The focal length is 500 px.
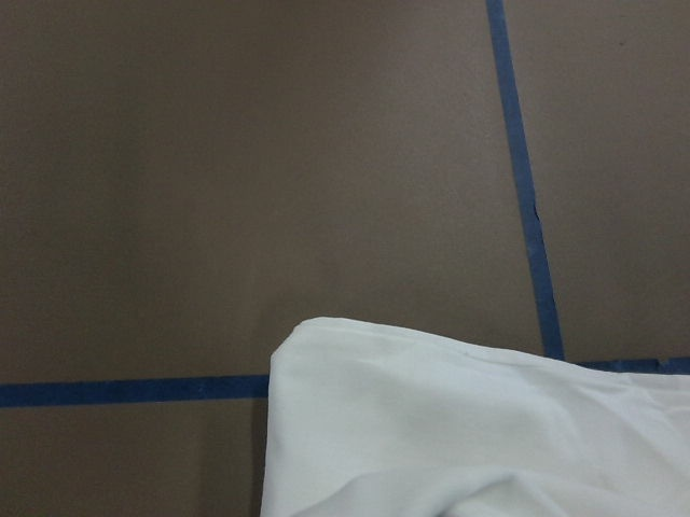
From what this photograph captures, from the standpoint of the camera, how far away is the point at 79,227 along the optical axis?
243 mm

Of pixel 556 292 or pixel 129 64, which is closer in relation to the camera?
pixel 556 292

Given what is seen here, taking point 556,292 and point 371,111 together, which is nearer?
point 556,292

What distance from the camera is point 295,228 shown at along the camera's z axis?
24.9cm

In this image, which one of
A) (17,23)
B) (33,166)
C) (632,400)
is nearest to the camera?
(632,400)

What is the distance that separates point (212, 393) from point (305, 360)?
0.148 ft

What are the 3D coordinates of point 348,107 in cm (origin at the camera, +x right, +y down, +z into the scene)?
(0.2, -8.3, 27.0)

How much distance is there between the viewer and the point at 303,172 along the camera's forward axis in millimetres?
257

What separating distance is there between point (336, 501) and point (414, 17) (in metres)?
0.26

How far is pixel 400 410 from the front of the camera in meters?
0.21

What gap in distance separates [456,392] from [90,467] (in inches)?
6.28

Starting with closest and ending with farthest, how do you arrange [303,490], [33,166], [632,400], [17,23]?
[303,490] < [632,400] < [33,166] < [17,23]

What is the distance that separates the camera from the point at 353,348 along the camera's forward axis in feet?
0.73

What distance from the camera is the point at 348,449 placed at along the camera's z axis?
209 mm

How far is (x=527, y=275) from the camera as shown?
24.8 centimetres

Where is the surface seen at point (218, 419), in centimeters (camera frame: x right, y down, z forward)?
(-5.6, 7.0, 22.1)

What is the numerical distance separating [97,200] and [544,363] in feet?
0.74

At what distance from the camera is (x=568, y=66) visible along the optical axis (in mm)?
285

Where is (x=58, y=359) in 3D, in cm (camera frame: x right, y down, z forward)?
(-12.9, 4.4, 22.5)

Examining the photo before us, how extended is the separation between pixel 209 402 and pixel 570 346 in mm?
170

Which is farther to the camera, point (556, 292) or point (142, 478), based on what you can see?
point (556, 292)

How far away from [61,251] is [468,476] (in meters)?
0.21

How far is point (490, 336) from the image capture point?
238 mm
